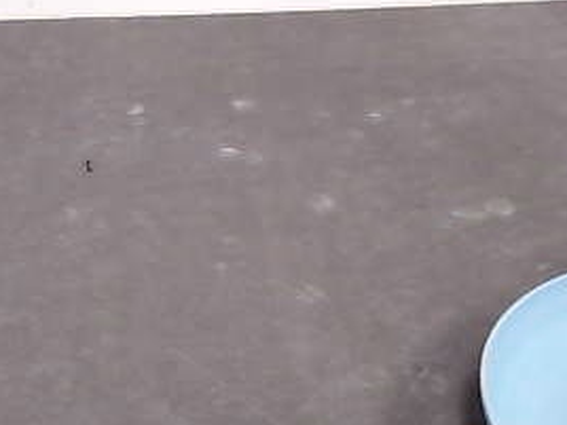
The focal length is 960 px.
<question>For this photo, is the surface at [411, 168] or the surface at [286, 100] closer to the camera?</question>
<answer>surface at [411, 168]</answer>
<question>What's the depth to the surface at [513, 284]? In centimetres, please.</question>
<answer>41.3</answer>
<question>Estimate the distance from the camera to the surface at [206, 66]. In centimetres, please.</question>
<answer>65.9</answer>
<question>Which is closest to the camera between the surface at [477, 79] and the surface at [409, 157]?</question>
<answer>surface at [409, 157]</answer>
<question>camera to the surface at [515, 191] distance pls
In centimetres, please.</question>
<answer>49.5</answer>
